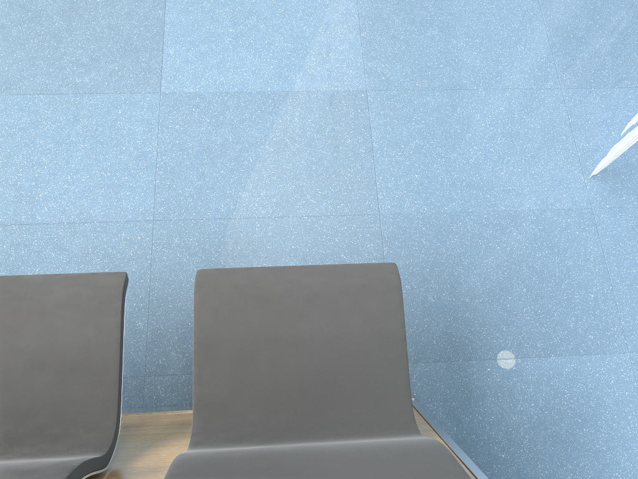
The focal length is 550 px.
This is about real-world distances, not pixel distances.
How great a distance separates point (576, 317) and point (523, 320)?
0.57 feet

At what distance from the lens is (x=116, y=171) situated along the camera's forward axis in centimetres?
184

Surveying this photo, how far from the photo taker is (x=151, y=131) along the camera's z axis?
190 centimetres

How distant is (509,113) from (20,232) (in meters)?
1.72

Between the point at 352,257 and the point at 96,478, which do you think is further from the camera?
the point at 352,257

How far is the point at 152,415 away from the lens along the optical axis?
1510mm

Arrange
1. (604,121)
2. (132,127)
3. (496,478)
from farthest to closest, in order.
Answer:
(604,121)
(132,127)
(496,478)

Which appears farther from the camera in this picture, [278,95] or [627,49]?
[627,49]

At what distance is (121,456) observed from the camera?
47.5 inches

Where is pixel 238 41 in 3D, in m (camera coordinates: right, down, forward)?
(-0.30, -0.74, 2.06)

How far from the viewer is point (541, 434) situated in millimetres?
1615

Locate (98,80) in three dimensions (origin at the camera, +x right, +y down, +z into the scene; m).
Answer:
(-0.78, -0.57, 1.96)

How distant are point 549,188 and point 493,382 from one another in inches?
28.0

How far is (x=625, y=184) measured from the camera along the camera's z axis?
1.94m

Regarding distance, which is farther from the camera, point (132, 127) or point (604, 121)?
point (604, 121)

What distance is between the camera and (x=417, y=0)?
2.19 metres

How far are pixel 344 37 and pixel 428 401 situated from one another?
4.42 ft

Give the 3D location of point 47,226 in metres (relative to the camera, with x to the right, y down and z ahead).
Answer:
(-0.86, -0.04, 1.75)

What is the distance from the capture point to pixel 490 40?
2136mm

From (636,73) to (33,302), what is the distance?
220 cm

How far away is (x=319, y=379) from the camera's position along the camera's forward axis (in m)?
1.26

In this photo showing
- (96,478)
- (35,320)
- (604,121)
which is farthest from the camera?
(604,121)

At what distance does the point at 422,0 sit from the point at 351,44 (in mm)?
369
